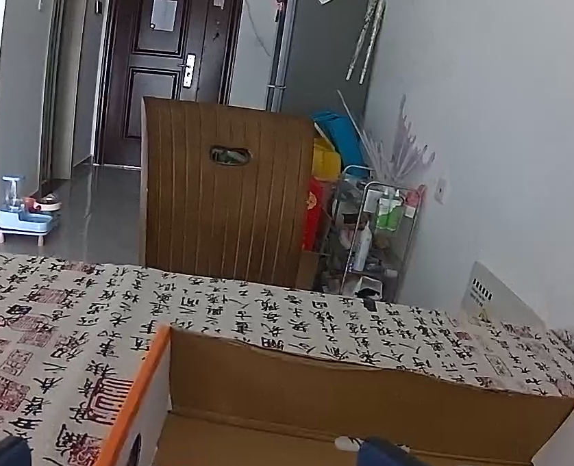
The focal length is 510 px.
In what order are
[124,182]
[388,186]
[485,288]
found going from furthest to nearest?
[124,182] → [388,186] → [485,288]

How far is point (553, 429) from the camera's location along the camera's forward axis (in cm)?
34.3

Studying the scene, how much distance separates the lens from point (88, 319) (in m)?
0.436

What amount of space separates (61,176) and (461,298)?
2959mm

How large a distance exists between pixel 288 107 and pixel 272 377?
8.786 ft

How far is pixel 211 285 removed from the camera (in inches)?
22.38

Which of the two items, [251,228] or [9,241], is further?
[9,241]

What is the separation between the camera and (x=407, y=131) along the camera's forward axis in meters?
2.268

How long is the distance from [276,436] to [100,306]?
22.9 cm

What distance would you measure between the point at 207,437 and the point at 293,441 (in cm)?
6.0

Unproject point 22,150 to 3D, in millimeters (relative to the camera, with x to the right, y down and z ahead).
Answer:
(-1519, -537, 2712)

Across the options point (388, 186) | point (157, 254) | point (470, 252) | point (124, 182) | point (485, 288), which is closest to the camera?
point (157, 254)

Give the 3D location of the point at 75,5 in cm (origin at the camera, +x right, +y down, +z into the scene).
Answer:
(-149.3, -178.8, 337.3)

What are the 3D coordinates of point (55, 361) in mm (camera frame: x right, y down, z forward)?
(-179, 98, 361)

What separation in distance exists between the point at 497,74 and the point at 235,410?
154.4 centimetres

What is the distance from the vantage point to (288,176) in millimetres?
1136

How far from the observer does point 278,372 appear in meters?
0.327

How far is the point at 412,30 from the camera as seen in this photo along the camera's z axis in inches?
90.62

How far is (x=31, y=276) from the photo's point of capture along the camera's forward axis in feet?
1.627

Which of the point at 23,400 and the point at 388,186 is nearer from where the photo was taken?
the point at 23,400

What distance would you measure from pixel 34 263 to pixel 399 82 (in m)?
2.227

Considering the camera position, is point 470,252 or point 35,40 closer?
point 470,252

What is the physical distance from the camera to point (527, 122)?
1347 mm
